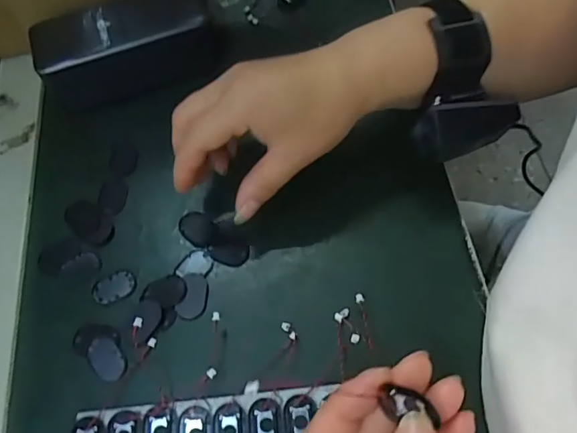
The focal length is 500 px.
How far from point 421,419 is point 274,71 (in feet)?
0.63

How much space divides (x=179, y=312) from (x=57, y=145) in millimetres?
162

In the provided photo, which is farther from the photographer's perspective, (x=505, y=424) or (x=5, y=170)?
(x=5, y=170)

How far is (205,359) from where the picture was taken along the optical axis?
298 mm

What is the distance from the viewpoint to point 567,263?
23.3 centimetres

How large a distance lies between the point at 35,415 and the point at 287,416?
0.15 m

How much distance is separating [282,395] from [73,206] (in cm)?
19.5

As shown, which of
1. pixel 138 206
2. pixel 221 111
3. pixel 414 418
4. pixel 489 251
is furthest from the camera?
pixel 489 251

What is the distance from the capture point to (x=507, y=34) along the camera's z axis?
302 millimetres

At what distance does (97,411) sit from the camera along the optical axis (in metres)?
0.28

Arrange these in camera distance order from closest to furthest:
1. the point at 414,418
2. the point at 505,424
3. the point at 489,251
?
the point at 414,418
the point at 505,424
the point at 489,251

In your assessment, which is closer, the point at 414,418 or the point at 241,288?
the point at 414,418

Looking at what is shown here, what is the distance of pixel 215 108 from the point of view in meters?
0.28

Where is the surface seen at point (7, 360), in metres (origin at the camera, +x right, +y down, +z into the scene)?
(-0.172, 0.089, 0.305)

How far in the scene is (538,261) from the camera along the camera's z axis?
0.809ft

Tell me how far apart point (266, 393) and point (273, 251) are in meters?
0.09

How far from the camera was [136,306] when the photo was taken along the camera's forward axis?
1.037 ft

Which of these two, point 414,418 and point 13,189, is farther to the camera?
point 13,189

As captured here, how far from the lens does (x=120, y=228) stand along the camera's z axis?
346mm

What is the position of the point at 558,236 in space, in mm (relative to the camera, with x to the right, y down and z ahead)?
(131, 10, 240)

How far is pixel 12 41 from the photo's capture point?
1.319 feet

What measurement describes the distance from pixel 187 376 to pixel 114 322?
0.197 ft

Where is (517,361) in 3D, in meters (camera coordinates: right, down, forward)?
(0.114, 0.072, 0.247)
